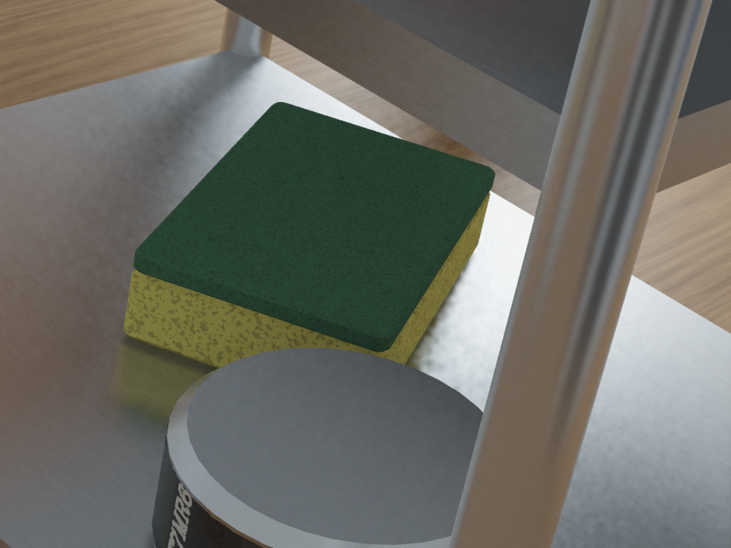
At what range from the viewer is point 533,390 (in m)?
0.34

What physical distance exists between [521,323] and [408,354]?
23.7cm

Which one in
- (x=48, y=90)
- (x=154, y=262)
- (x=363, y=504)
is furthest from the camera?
(x=48, y=90)

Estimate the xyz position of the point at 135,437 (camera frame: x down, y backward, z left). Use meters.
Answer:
(0.042, -0.528, 0.059)

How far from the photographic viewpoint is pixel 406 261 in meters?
0.57

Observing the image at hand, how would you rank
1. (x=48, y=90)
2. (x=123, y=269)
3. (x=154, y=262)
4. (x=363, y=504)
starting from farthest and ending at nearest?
(x=48, y=90) → (x=123, y=269) → (x=154, y=262) → (x=363, y=504)

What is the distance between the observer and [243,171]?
602 millimetres

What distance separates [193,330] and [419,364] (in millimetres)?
67

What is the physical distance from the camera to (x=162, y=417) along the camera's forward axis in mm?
538

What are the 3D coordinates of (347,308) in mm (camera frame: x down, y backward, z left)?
(9, -548, 5)

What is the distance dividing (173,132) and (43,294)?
0.11 meters

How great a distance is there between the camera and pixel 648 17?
31.0cm

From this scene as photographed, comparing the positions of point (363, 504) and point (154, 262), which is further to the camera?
point (154, 262)

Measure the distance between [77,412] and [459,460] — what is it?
0.11 m

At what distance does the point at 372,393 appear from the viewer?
1.647 feet

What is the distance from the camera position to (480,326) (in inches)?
23.88

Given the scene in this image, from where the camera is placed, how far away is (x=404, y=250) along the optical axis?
0.58 meters

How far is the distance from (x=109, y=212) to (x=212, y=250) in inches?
2.89

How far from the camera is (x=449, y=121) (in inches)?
13.90

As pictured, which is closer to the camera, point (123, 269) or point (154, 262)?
point (154, 262)

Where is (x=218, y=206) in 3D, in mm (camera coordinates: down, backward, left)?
(-19, -582, 41)

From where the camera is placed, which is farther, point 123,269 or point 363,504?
point 123,269

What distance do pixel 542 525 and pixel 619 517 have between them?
0.18m
